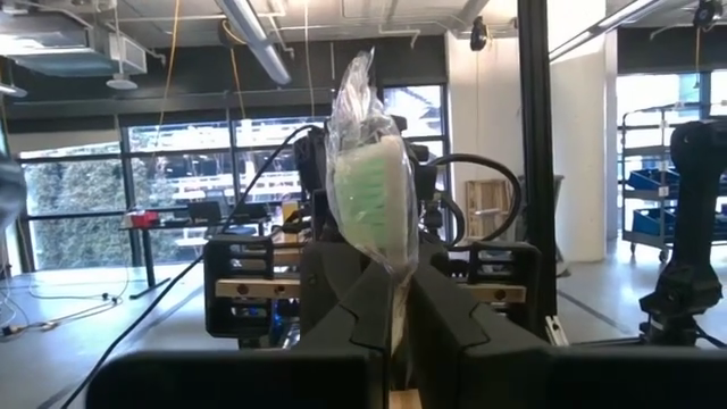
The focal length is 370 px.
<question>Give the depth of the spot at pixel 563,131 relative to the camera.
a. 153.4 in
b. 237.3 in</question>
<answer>a.</answer>
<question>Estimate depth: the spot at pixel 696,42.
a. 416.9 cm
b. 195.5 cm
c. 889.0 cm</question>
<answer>a.</answer>
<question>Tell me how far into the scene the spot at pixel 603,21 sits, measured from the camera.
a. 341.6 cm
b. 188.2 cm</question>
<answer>a.</answer>
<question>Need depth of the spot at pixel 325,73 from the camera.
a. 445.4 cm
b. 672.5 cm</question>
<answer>a.</answer>
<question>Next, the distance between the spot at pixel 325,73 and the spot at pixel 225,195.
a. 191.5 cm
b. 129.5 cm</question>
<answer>a.</answer>
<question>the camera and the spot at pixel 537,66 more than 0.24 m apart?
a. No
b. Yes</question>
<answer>b.</answer>
